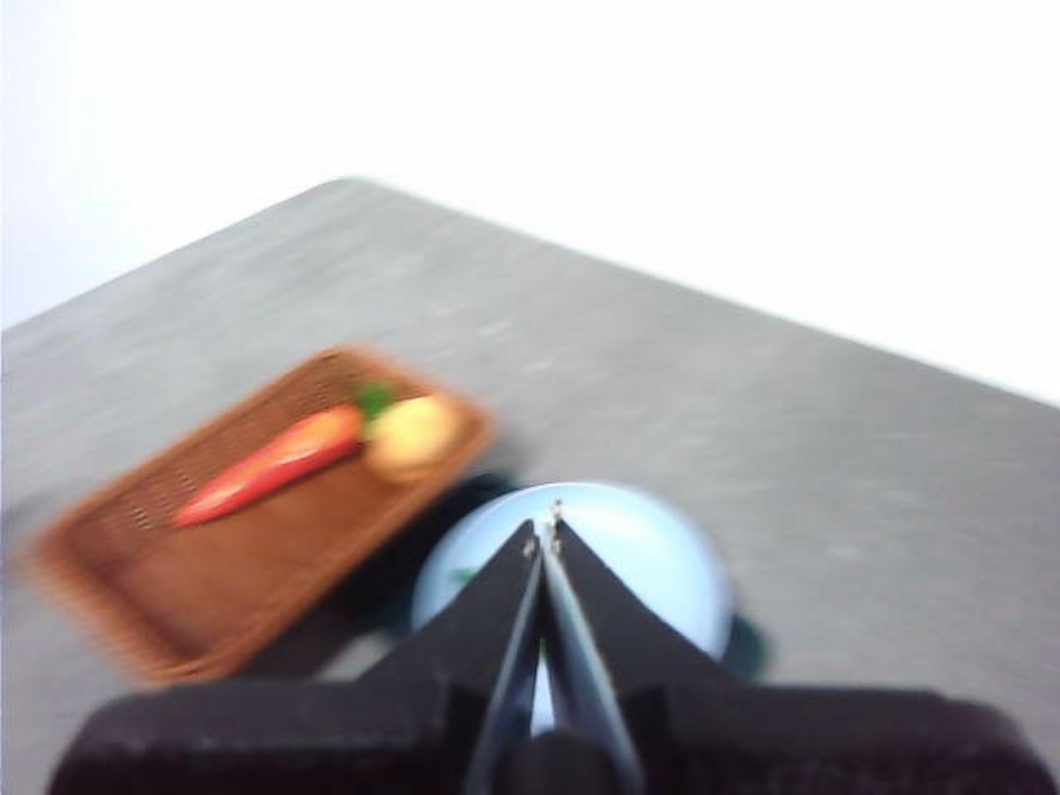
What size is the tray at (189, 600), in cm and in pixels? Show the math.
Real span ≈ 28.0 cm
Opposite edges: (97, 635), (412, 373)
Apparent span = √((412 − 97)² + (635 − 373)²) = 410 px
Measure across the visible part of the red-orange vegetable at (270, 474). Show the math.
Real span ≈ 3.3 cm
Opposite edges: (259, 451), (278, 488)
Apparent span = √((278 − 259)² + (488 − 451)²) = 42 px
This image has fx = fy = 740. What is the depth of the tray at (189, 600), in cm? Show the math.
Depth = focal length × real span ÷ apparent span = 740 × 28.0 ÷ 410 = 50.5 cm
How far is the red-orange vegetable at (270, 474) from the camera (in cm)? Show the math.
Depth = focal length × real span ÷ apparent span = 740 × 3.3 ÷ 42 = 58.1 cm
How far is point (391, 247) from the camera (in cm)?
92.7
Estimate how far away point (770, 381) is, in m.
0.715
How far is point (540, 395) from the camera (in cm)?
71.0
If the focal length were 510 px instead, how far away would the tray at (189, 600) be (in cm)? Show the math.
Depth = focal length × real span ÷ apparent span = 510 × 28.0 ÷ 410 = 34.8 cm
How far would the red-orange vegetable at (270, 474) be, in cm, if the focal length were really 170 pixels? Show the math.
Depth = focal length × real span ÷ apparent span = 170 × 3.3 ÷ 42 = 13.4 cm
